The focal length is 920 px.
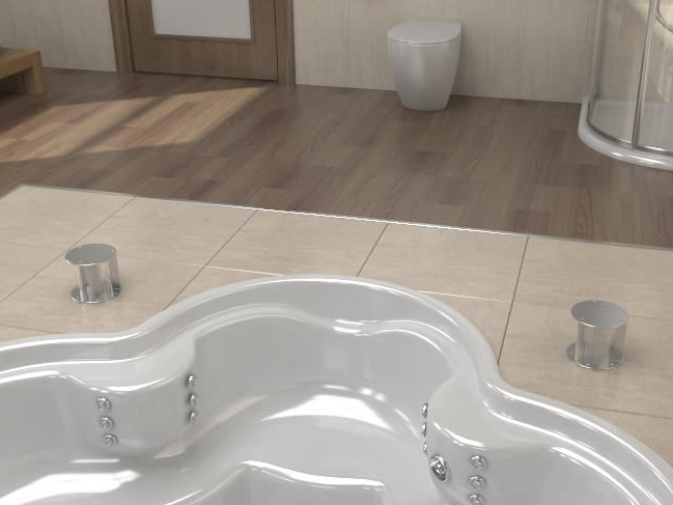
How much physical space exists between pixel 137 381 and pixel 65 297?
49cm

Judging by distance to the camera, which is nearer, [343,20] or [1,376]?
[1,376]

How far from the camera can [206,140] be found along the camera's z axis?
4.18 m

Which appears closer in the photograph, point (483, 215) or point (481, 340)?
point (481, 340)

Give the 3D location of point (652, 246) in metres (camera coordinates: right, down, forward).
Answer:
(1.07, -0.02, 3.09)

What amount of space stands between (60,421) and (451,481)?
1.11 m

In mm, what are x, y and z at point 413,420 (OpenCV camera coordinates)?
(235, 514, 2801)

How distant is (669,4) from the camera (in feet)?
11.6

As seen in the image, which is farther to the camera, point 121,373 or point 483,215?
point 483,215

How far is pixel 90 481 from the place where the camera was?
2.63 meters

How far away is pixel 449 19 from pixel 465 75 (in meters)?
0.30

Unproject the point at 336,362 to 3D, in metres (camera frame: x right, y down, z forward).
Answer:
(0.00, 0.35, 2.93)

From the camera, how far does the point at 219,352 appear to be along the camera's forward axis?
2802 millimetres

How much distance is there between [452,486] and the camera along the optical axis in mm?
2305

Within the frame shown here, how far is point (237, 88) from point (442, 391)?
9.63ft

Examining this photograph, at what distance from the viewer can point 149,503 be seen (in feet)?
8.42

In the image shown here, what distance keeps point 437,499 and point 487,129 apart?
2.20 metres

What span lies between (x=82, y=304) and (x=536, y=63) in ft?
9.09

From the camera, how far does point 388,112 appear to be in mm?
4531

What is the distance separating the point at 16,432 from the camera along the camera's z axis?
258cm

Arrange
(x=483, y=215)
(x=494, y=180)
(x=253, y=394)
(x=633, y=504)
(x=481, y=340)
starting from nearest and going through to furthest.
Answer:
(x=633, y=504), (x=481, y=340), (x=253, y=394), (x=483, y=215), (x=494, y=180)

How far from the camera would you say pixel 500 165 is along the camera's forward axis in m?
3.83

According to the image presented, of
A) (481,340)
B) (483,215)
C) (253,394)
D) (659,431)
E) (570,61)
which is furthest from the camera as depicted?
(570,61)
